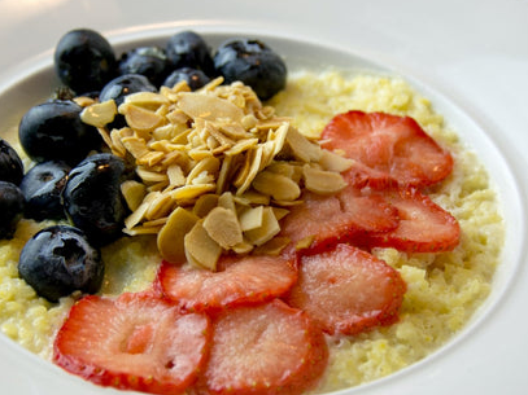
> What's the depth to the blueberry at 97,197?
25.2 centimeters
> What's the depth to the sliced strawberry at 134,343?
23.6 centimeters
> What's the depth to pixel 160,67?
28.7 centimeters
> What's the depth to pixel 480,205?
26.6 centimeters
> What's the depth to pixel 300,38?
30.2 centimeters
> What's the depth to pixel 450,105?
28.5 centimeters
